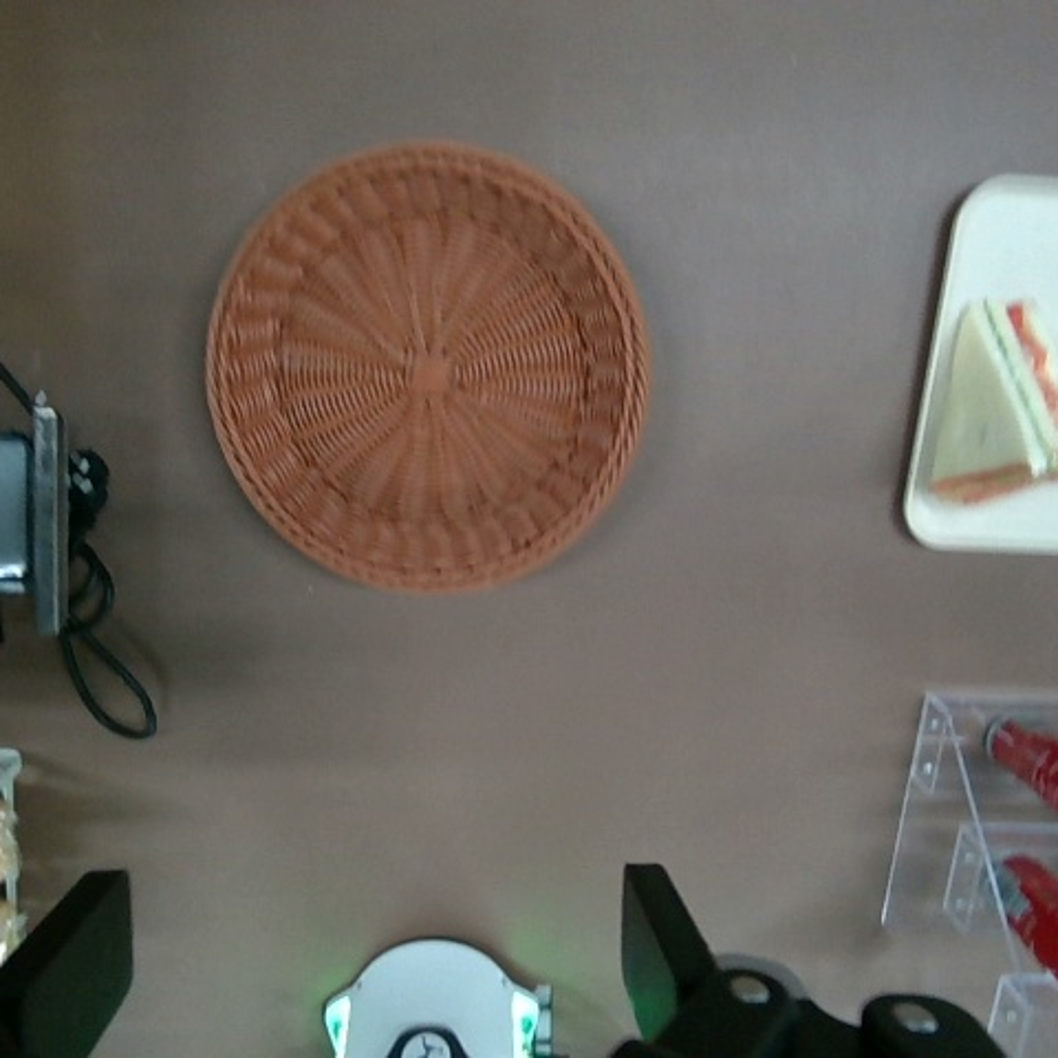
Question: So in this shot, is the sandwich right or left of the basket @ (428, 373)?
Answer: Right

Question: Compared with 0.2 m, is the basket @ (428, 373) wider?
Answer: Yes

